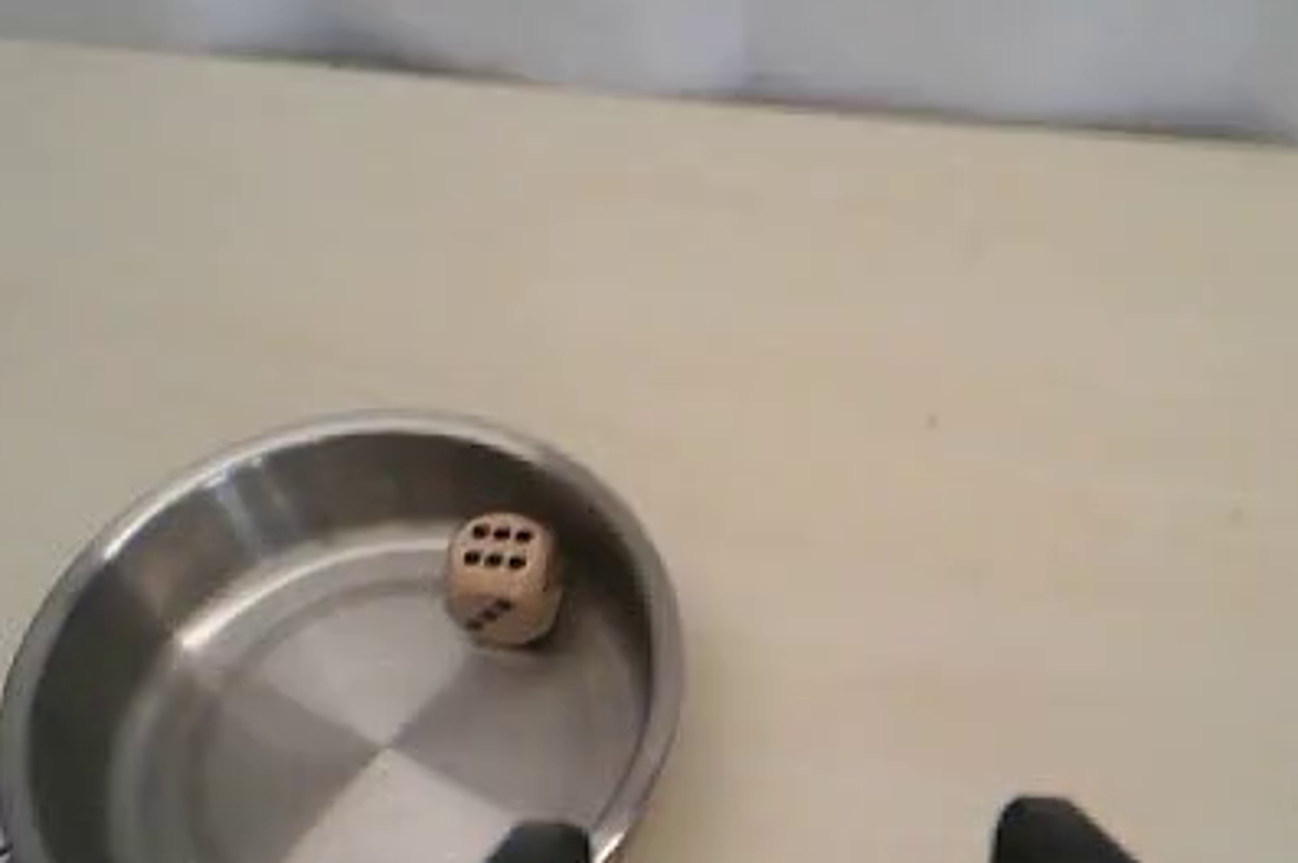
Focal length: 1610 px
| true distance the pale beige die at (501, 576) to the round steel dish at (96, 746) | 12 centimeters |
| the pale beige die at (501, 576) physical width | 3 centimeters |
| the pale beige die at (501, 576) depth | 45 centimeters |
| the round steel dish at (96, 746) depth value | 44 centimeters |
